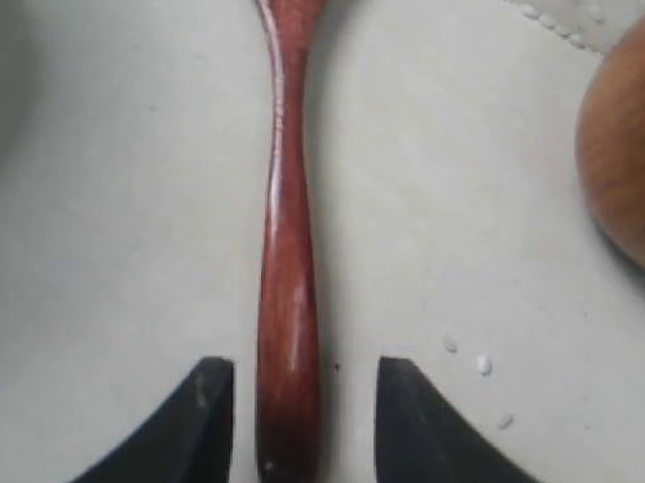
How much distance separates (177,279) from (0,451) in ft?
0.167

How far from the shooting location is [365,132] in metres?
0.167

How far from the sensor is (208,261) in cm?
15.2

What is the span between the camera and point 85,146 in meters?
0.154

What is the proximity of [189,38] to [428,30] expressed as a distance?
0.065 metres

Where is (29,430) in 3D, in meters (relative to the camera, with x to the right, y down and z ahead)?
(-0.063, 0.040, 0.137)

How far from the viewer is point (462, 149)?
0.557ft

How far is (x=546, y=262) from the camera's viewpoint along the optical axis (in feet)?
0.543

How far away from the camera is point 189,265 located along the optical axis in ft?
0.495

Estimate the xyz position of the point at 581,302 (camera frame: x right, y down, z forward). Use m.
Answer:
(0.066, 0.016, 0.164)

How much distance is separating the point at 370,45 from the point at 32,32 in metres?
0.087

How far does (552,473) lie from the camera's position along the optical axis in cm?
15.3

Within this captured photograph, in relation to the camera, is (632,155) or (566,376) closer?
(632,155)

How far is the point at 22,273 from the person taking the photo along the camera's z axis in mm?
144

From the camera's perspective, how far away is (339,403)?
0.488 ft

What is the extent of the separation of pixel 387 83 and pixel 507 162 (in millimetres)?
38

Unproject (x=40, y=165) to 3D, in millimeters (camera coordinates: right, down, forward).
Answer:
(-67, -18, 151)

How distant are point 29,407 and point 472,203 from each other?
4.55 inches

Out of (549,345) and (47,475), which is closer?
(47,475)

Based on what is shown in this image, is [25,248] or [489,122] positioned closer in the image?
[25,248]

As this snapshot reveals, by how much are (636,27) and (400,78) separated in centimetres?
5.7
